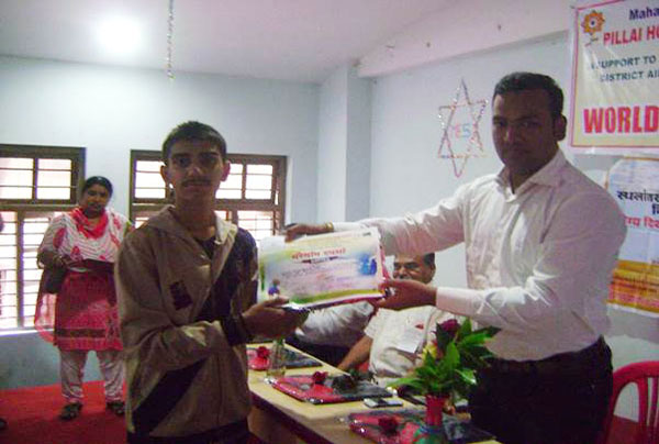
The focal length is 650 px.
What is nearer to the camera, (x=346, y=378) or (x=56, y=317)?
(x=346, y=378)

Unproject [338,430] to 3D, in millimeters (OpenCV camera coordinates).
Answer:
(29, 646, 2020)

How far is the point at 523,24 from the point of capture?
11.6ft

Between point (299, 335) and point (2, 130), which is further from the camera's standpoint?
point (2, 130)

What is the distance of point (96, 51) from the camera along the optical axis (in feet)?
15.4

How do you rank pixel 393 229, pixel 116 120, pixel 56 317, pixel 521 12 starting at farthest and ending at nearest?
1. pixel 116 120
2. pixel 56 317
3. pixel 521 12
4. pixel 393 229

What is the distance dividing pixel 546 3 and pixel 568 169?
1712 millimetres

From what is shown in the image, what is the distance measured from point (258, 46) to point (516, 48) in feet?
6.47

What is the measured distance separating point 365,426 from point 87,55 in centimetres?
382

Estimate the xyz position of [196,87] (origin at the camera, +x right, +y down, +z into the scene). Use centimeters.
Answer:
(-109, -110, 532)

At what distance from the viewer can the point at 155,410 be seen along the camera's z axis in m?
1.78

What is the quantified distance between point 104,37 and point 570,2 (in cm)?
302

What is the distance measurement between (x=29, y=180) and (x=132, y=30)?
1.48 meters

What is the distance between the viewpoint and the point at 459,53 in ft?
13.3

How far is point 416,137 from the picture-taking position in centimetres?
465

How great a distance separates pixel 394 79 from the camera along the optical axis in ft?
16.0

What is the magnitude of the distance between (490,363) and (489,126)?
7.11 ft

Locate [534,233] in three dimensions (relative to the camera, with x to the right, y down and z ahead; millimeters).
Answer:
(631, 36, 2002)

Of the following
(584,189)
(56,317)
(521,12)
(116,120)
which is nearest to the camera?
(584,189)

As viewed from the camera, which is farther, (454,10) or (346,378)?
(454,10)

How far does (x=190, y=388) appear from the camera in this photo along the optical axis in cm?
181

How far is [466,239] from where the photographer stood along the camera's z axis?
2.31 metres

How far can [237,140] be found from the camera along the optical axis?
5484 mm
